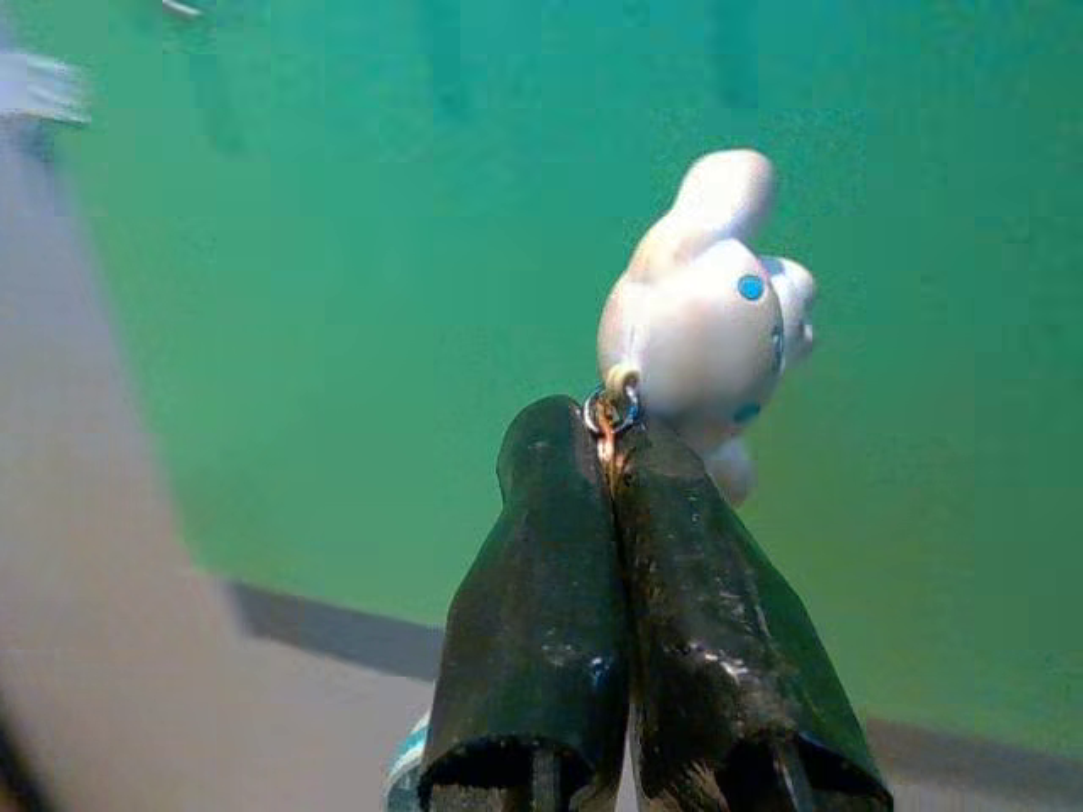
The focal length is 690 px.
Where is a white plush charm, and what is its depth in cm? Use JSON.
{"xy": [704, 317], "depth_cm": 9.5}
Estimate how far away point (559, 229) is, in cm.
23.6
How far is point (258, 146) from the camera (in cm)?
25.6
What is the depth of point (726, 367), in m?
0.095
